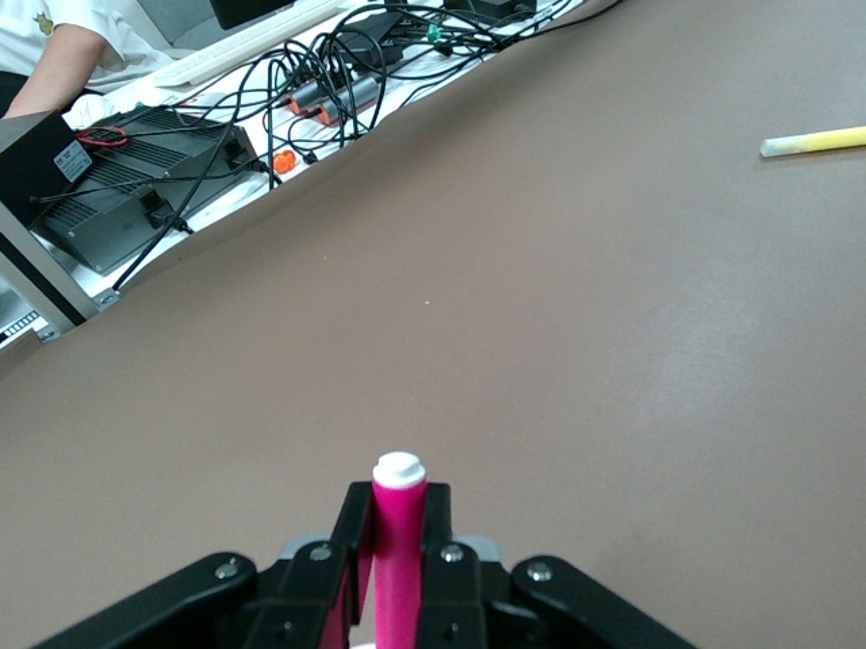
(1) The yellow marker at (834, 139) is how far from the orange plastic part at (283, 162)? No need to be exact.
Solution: 60 centimetres
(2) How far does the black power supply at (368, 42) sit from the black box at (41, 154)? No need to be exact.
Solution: 50 centimetres
